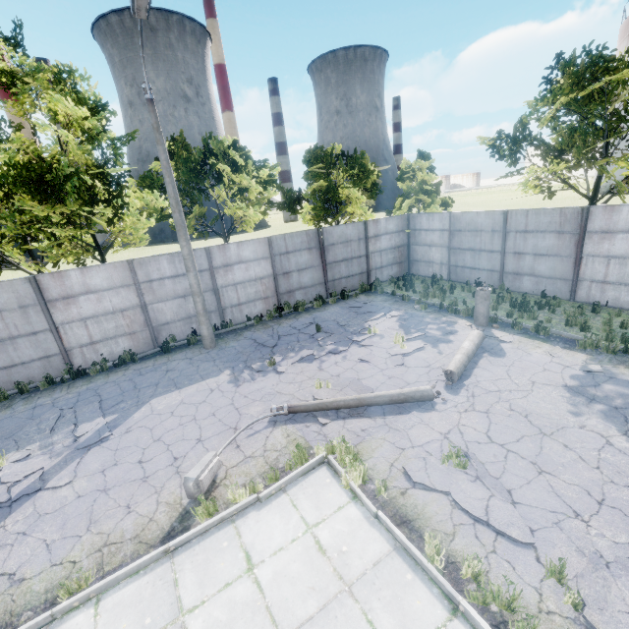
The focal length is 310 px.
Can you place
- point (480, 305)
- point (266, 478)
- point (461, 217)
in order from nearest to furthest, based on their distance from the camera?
point (266, 478)
point (480, 305)
point (461, 217)

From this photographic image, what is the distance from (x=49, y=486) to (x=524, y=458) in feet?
31.4

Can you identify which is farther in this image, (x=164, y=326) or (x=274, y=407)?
(x=164, y=326)

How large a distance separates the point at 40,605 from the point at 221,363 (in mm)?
7145

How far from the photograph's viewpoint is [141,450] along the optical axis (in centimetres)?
736

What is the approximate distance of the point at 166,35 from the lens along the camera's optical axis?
63.9 metres

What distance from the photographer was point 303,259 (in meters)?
16.0

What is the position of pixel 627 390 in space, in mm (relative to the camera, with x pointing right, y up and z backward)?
(7410, -1803, -7445)

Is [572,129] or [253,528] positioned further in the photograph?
[572,129]

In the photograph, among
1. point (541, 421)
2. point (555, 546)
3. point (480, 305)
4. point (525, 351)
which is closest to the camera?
point (555, 546)

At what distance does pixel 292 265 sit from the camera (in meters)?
15.7

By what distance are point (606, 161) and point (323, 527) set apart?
54.3ft

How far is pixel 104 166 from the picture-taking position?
12.6m

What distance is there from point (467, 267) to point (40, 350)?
1884cm

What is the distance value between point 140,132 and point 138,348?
76.1m

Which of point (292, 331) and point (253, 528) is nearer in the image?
point (253, 528)

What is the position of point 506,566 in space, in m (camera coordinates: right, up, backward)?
(2.65, -3.47, -4.33)

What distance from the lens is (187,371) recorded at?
35.6 feet

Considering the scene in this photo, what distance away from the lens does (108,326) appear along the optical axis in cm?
1200

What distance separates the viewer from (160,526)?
5480mm

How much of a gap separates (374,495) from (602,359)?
7.94 metres

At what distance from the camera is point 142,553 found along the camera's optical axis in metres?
5.06

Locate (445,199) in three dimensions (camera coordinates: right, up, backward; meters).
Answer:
(8.15, 7.17, -19.53)
